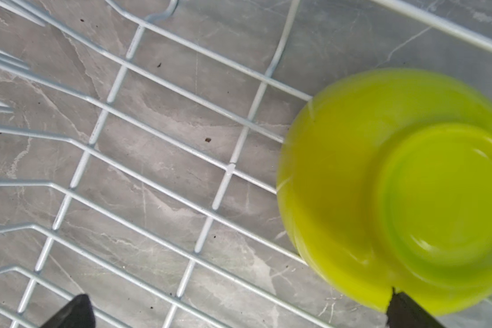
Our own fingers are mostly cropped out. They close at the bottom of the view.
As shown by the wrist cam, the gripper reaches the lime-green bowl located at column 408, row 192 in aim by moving up.
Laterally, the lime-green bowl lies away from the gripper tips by 6 centimetres to the right.
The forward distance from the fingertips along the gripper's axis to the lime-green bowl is 2 centimetres.
